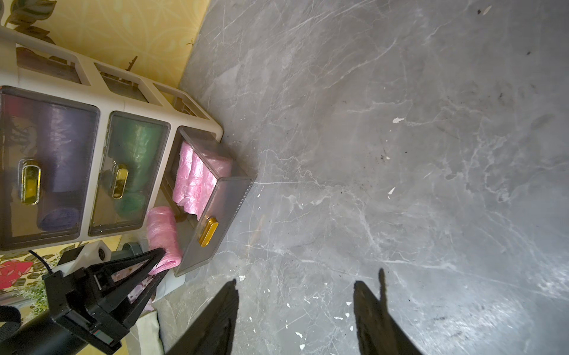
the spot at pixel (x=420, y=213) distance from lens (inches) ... 7.6
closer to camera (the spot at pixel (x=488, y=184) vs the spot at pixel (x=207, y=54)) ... spot at pixel (x=488, y=184)
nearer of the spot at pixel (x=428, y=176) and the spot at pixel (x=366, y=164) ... spot at pixel (x=428, y=176)
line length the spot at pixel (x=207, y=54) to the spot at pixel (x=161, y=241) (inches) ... 13.2
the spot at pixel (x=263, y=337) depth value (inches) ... 12.0
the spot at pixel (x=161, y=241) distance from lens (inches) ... 11.2
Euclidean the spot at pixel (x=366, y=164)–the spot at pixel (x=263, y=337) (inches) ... 11.1
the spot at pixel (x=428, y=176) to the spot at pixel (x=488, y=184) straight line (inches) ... 1.6
